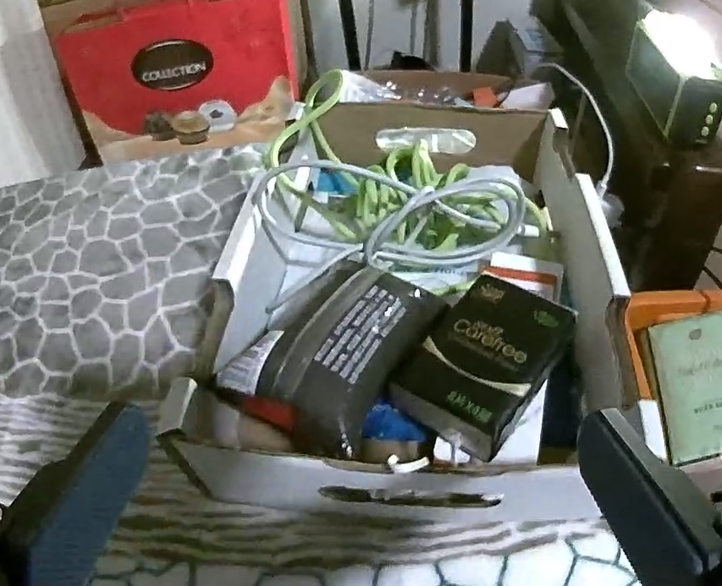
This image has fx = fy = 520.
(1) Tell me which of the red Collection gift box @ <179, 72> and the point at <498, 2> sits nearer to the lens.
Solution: the red Collection gift box @ <179, 72>
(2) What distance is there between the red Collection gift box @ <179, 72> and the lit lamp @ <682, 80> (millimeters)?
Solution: roughly 620 millimeters
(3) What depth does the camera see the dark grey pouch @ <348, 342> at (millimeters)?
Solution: roughly 204 millimeters
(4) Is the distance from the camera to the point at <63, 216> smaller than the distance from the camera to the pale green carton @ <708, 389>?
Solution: nope
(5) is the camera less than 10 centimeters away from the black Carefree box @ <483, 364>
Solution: nope
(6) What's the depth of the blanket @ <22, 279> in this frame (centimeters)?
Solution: roughly 33.2 centimeters
